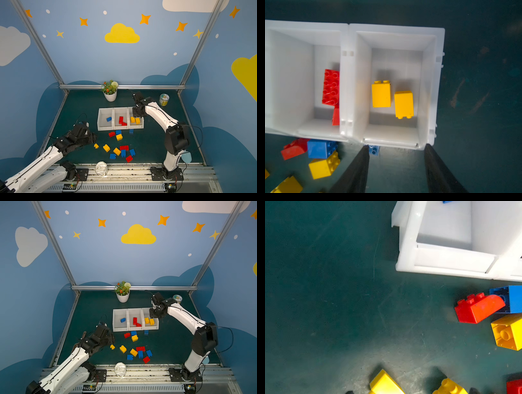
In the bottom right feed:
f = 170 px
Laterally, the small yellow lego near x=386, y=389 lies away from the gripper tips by 2.3 cm to the left.
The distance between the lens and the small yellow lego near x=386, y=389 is 16.8 cm.
